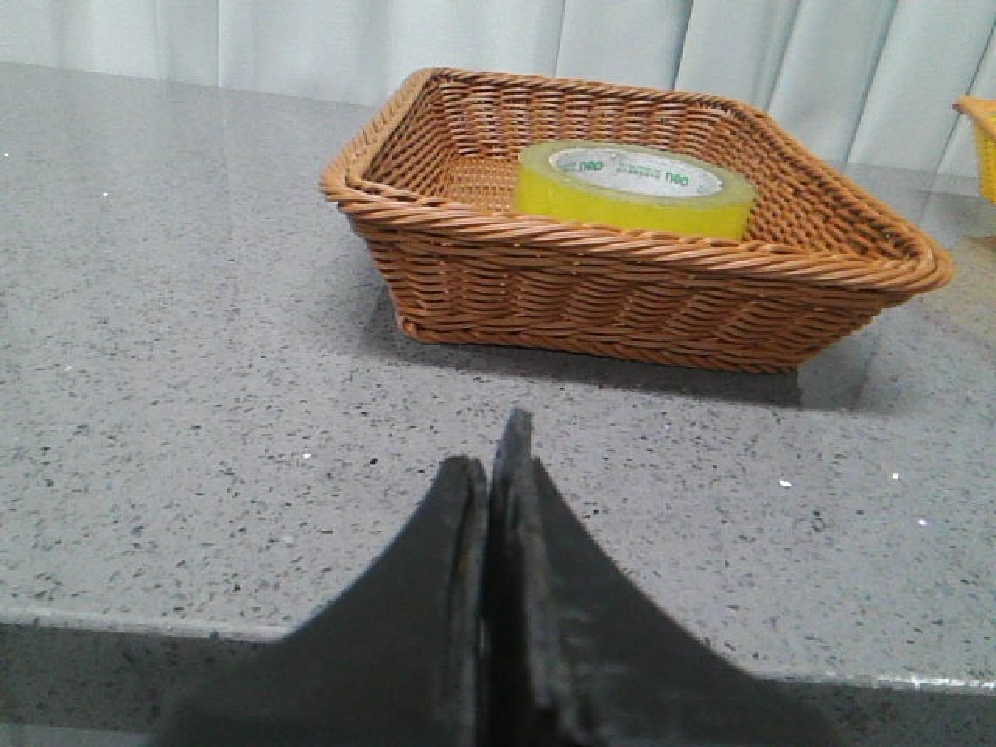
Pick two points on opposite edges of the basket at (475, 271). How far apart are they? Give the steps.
True size ≈ 23.4 cm
Edges: (325, 194), (945, 252)
Size in the image = √((945 - 325)² + (252 - 194)²) = 623 px
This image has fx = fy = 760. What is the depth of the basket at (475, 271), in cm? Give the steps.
Depth = focal length × true size / size in the image = 760 × 23.4 / 623 = 28.5 cm
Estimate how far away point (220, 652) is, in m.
0.182
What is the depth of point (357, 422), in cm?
26.2
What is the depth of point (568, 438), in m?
0.269
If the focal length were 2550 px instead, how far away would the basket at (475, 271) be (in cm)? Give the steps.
Depth = focal length × true size / size in the image = 2550 × 23.4 / 623 = 95.8 cm
